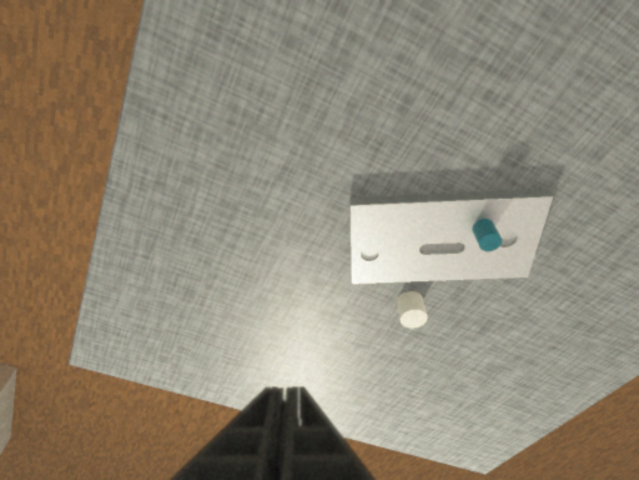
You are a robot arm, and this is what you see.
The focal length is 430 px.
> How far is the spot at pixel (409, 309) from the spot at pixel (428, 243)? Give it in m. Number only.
0.082
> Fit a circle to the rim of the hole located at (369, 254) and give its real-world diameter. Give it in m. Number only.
0.019
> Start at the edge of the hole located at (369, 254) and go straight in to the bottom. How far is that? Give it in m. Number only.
0.003
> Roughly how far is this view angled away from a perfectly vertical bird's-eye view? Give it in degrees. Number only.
37
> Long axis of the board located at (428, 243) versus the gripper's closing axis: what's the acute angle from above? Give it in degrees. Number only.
3
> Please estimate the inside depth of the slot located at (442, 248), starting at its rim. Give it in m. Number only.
0.006
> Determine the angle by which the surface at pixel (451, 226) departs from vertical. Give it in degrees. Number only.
90
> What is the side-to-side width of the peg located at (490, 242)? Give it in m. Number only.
0.021
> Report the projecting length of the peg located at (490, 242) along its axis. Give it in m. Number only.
0.024
